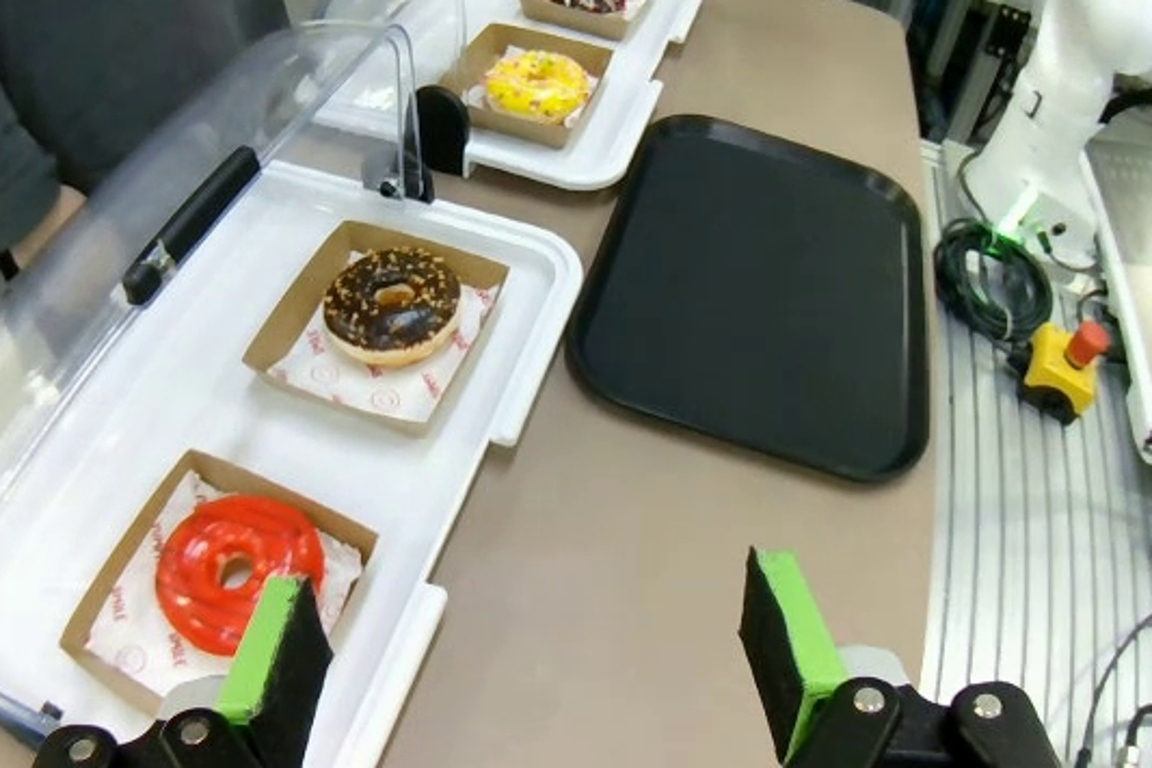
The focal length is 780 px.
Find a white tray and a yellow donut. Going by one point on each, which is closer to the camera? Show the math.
White tray: at (169, 390), depth ≈ 49.7 cm
Yellow donut: at (534, 85), depth ≈ 67.2 cm
Compare the depths: 49.7 < 67.2
Closer to the camera: white tray
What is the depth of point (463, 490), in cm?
44.8
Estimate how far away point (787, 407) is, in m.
0.512
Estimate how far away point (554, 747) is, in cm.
37.3
